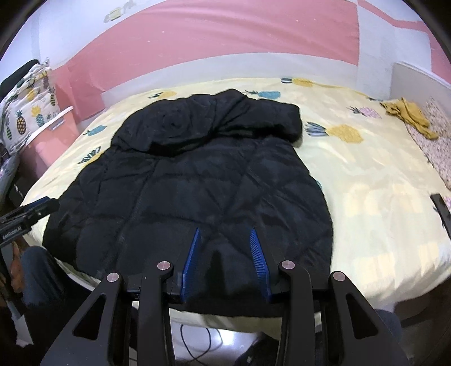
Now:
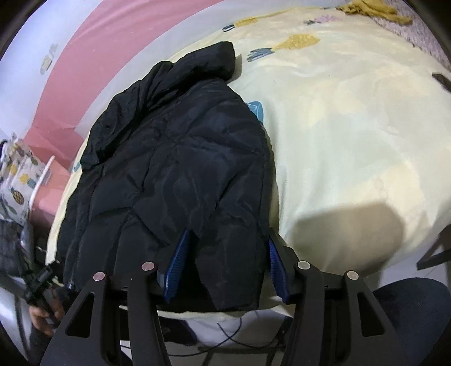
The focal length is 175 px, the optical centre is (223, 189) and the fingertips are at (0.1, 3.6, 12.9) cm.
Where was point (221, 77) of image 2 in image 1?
[290, 141]
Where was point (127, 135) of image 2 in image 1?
[193, 146]
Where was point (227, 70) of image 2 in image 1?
[295, 137]
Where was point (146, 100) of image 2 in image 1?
[221, 123]
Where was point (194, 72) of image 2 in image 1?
[274, 126]
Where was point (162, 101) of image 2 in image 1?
[235, 134]
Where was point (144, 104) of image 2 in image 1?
[218, 126]
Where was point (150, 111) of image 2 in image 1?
[218, 135]
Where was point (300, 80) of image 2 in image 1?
[347, 176]
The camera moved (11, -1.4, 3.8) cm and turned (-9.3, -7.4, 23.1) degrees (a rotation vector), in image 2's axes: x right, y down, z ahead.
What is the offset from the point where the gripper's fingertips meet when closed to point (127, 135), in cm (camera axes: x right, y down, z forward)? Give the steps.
In image 1: (193, 146)
Lens distortion: too large to triangulate
Depth ≈ 26.3 cm
Right of the camera ≈ -16.9 cm
Down from the camera ≈ -9.5 cm
Offset = (right, down, depth) − fingertips = (-16.9, -9.5, 26.3) − (0.1, 3.6, 12.9) = (-17.0, -13.1, 13.4) cm
Would closing now pinch that exact spot? no
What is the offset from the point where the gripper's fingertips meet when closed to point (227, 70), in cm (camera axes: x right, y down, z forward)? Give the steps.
In image 1: (295, 137)
Lens distortion: too large to triangulate
Depth ≈ 22.3 cm
Right of the camera ≈ 0.6 cm
Down from the camera ≈ -18.3 cm
Offset = (right, down, depth) − fingertips = (0.6, -18.3, 22.3) − (0.1, 3.6, 12.9) = (0.5, -21.9, 9.4) cm
Would closing now pinch that exact spot? no
